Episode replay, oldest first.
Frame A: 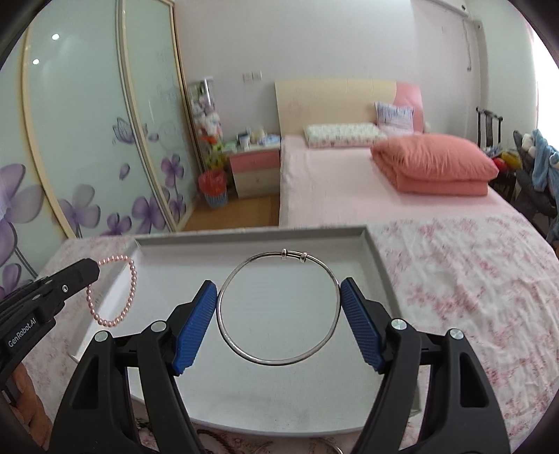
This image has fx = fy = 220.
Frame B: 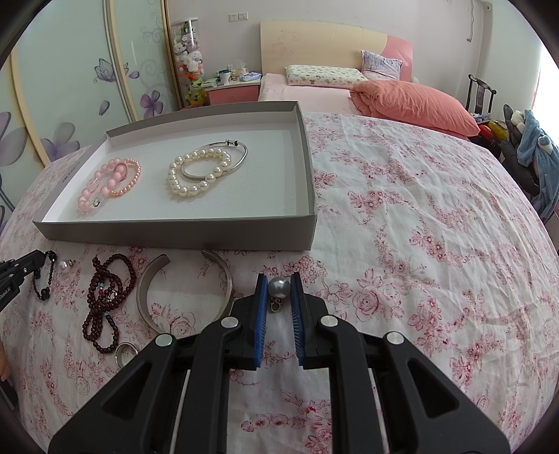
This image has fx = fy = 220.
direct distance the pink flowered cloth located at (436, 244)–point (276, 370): 0.15 m
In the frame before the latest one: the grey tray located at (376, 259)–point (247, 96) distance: 2.06 m
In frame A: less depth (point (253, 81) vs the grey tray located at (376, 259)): the grey tray located at (376, 259)
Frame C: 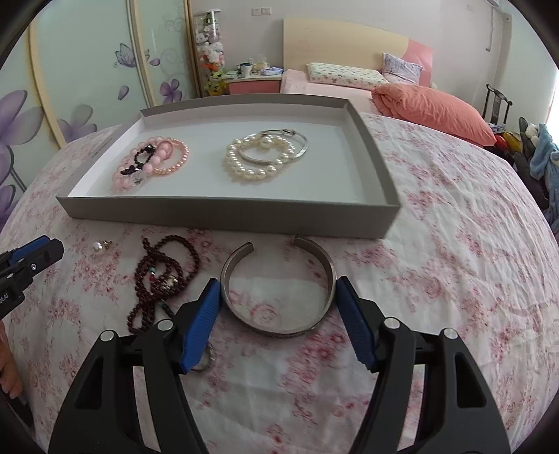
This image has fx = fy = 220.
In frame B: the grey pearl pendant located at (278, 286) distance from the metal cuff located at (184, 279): 0.06 m
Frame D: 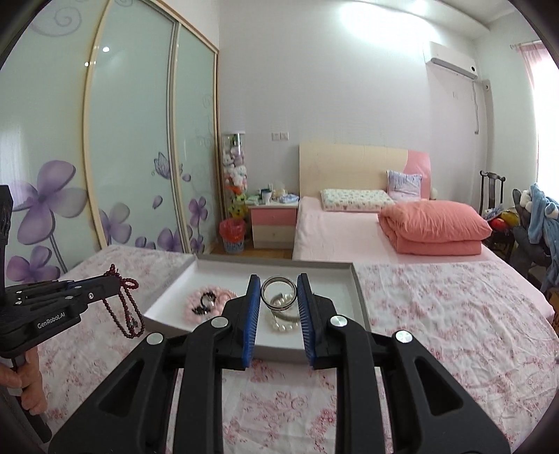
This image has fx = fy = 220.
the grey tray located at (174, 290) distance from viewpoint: 0.36 m
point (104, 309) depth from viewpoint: 0.29 m
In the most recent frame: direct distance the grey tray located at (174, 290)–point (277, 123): 2.12 m
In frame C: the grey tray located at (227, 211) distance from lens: 0.13 m
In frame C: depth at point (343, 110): 0.25 m
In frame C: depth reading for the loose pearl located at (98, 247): 0.13 m
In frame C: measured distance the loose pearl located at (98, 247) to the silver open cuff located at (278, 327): 0.16 m
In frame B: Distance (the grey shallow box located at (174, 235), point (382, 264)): 0.14 m
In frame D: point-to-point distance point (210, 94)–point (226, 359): 2.45 m
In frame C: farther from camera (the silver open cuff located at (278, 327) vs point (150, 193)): point (150, 193)
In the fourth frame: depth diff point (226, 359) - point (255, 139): -2.11 m
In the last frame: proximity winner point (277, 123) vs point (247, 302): point (247, 302)
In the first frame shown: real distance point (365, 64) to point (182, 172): 2.03 m
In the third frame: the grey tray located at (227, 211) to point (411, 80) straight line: 2.23 m
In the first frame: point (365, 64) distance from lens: 1.51 m
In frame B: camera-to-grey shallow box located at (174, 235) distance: 0.13 m
